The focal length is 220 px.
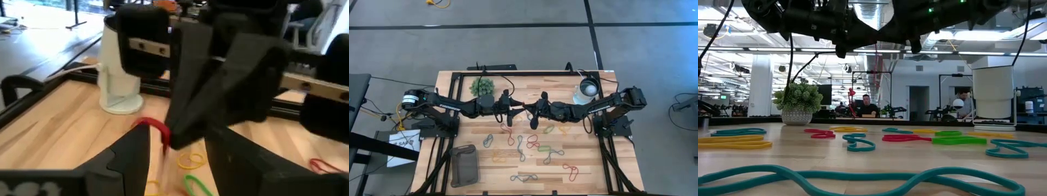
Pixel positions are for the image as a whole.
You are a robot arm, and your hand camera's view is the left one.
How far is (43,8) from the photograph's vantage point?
13.984 feet

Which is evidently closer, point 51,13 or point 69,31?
point 69,31

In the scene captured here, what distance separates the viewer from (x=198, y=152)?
0.425 m

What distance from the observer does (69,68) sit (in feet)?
1.999

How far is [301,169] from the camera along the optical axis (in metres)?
0.065

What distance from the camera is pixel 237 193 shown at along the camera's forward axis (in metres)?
0.076

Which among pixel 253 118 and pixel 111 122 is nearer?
pixel 253 118

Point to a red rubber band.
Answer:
(166,132)

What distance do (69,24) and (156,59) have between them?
4561 mm

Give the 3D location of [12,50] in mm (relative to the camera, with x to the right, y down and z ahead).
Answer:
(-2213, -651, 2807)

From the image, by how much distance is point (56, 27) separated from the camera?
12.819 feet

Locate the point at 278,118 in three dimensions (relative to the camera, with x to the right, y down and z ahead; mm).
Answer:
(269, 53, 588)

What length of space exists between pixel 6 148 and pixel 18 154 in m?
0.029

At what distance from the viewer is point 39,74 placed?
235.4 cm

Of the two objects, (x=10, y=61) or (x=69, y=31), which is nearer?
(x=10, y=61)

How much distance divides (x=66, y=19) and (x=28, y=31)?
82.9cm

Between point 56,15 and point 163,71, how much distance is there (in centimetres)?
510.3

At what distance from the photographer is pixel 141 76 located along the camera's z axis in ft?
0.656
